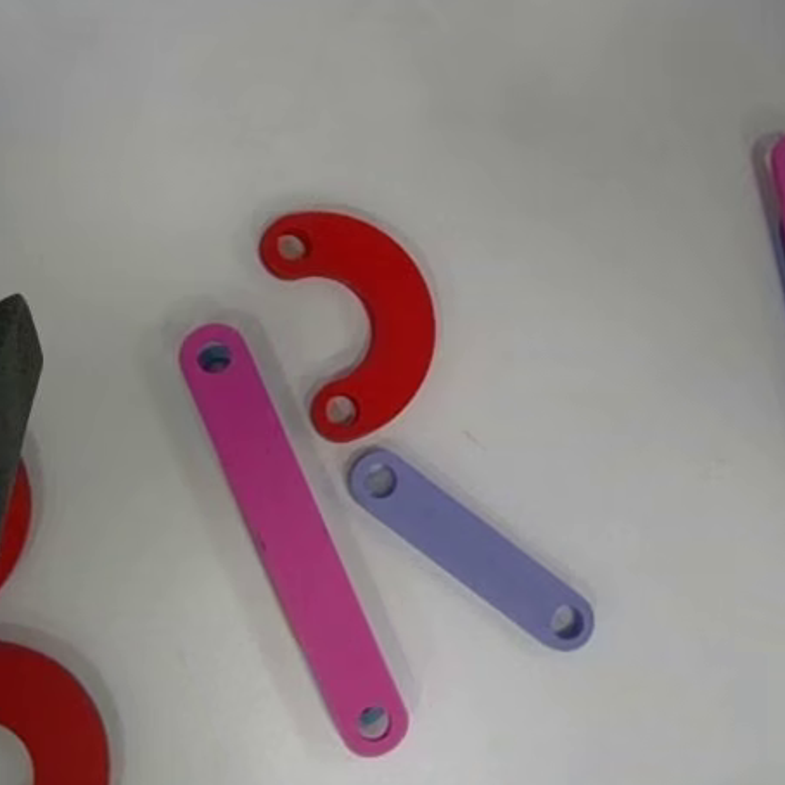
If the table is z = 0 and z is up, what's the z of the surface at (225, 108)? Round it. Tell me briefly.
Its height is 0 inches.
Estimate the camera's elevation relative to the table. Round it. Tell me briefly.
The camera is at 13 inches.
